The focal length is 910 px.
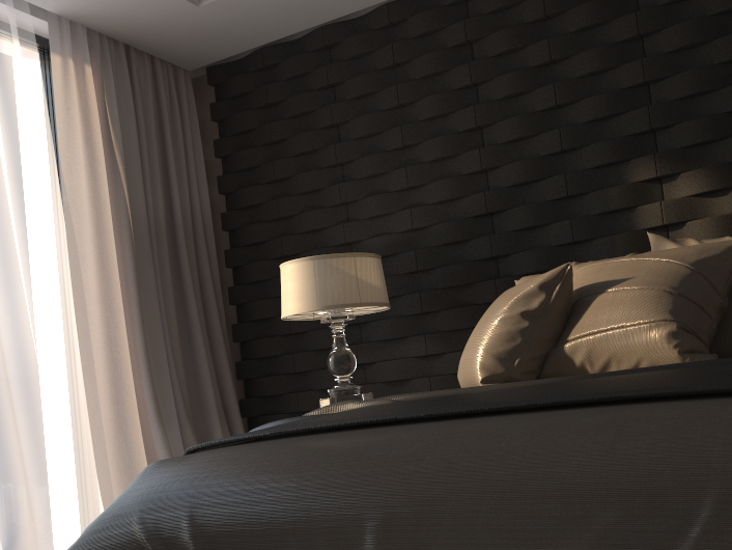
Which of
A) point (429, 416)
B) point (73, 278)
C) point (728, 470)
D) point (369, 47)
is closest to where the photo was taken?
point (728, 470)

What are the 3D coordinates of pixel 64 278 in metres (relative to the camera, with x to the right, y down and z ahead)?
(-1.30, 0.02, 4.21)

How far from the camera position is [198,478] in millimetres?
2106

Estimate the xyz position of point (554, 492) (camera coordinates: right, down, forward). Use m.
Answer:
(0.32, 0.37, 1.53)

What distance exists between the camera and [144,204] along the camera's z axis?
462 centimetres

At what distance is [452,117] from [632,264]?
5.51 feet

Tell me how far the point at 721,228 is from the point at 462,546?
2309 mm

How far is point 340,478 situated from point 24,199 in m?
2.74

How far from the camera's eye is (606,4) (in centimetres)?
378

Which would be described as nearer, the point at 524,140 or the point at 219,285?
the point at 524,140

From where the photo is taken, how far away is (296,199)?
4.76 metres

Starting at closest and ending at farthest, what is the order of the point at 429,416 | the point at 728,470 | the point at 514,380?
1. the point at 728,470
2. the point at 429,416
3. the point at 514,380

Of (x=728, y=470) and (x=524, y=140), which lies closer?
(x=728, y=470)

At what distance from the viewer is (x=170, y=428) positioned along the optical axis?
4.45 m

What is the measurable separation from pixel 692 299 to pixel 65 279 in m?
2.79

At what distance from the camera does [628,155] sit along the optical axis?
3.70 metres

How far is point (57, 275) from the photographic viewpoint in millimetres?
4156

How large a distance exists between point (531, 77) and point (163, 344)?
214 centimetres

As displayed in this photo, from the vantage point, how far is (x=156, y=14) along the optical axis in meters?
4.43

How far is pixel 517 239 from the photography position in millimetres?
4007

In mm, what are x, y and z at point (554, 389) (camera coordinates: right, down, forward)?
(420, 257, 2002)

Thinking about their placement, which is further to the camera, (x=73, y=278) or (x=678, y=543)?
(x=73, y=278)

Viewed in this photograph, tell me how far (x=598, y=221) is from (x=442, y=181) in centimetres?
79
